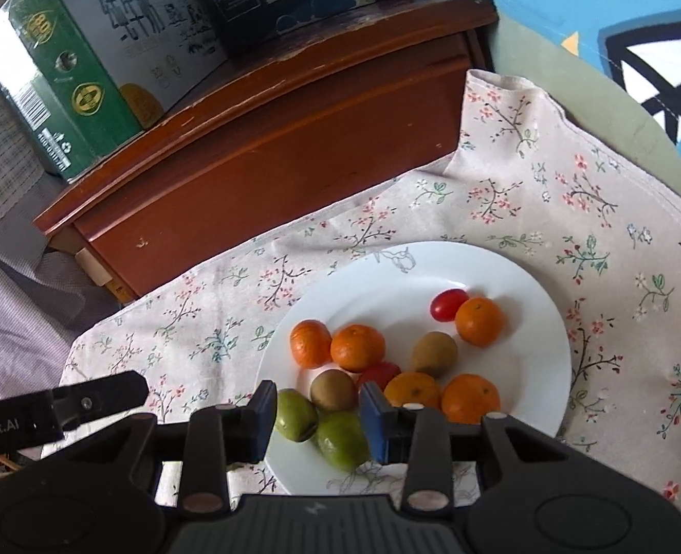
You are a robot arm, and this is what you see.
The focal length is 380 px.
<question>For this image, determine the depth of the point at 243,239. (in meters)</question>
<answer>Approximately 0.389m.</answer>
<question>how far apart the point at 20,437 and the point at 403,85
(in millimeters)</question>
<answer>Approximately 348mm.</answer>
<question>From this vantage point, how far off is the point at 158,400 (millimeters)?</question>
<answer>Approximately 301mm.</answer>
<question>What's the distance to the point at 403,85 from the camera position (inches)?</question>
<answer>Approximately 11.8in.</answer>
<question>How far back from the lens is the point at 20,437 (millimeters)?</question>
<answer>Approximately 90mm.</answer>
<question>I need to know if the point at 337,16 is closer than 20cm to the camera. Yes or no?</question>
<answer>No.</answer>
